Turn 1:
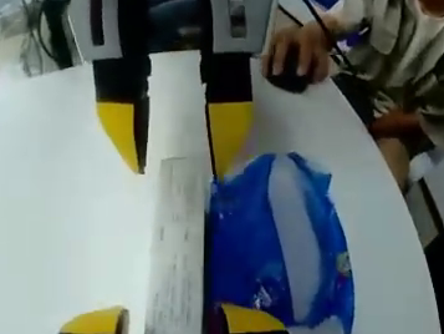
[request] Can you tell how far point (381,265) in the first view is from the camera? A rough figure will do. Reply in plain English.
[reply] Close to 20 centimeters.
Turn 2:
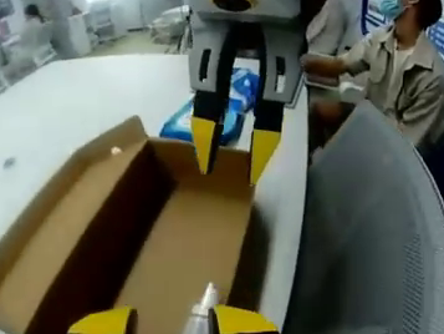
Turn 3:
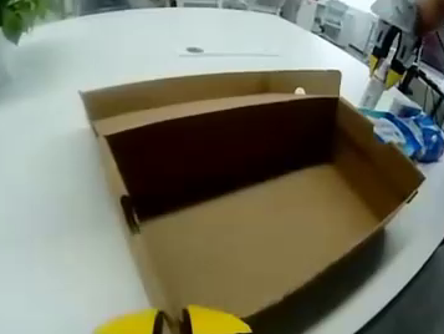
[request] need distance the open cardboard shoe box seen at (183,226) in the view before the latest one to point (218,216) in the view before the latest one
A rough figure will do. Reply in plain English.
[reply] That's roughly 5 centimeters.
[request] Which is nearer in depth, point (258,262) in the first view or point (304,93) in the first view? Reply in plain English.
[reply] Looks like point (258,262) in the first view.
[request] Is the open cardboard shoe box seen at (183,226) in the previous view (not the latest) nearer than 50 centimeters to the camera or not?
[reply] Yes.
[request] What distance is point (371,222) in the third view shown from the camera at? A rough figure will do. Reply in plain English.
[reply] It's 29 centimeters away.
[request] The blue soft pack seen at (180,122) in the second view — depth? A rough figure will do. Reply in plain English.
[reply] About 48 centimeters.
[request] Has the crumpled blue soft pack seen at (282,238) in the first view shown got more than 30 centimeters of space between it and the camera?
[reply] No.
